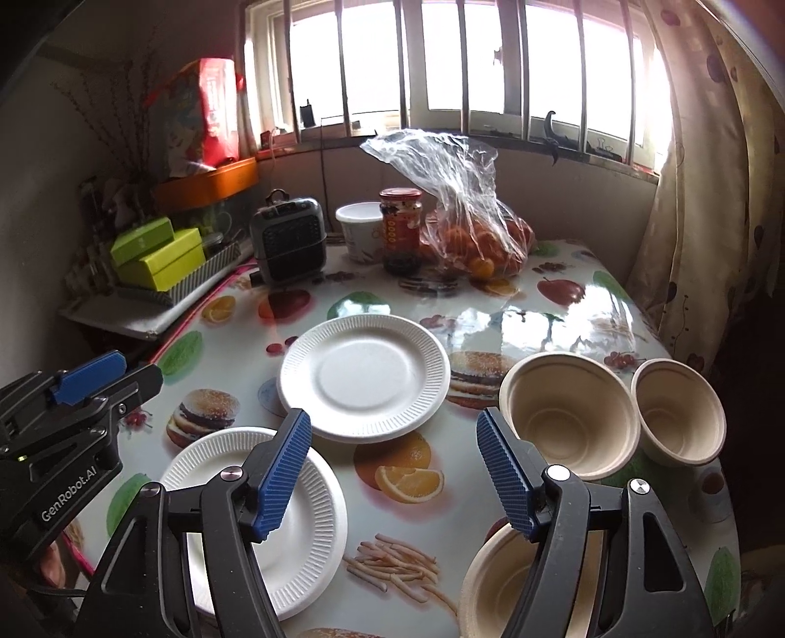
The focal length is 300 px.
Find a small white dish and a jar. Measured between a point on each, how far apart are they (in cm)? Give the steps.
Small white dish: pixel (369, 377), depth ≈ 31.0 cm
Jar: pixel (402, 204), depth ≈ 41.4 cm
Gap across the image ≈ 23.7 cm
Depth gap = 41.4 − 31.0 = 10.4 cm
Total distance = √(gap across the image² + depth gap²) = √(23.7² + 10.4²) = 25.9 cm
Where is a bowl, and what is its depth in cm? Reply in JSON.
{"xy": [562, 402], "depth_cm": 25.2}
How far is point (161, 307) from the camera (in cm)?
47.4
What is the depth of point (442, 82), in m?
0.536
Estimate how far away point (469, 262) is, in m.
0.451
